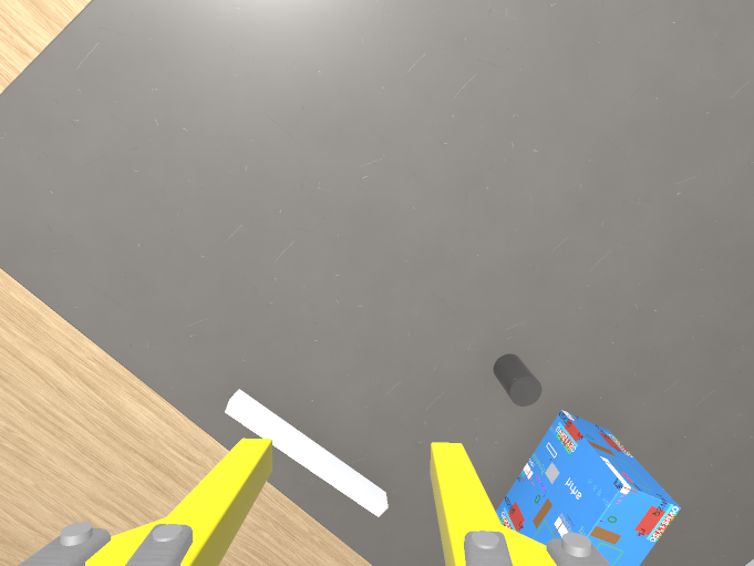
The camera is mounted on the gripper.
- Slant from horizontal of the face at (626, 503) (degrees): 0
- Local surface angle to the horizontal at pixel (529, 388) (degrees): 0
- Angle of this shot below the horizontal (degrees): 72
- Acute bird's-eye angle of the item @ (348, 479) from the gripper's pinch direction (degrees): 42
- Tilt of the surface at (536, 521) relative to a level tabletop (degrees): 90
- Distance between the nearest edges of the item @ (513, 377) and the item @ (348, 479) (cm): 16.0
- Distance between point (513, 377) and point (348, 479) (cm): 18.0
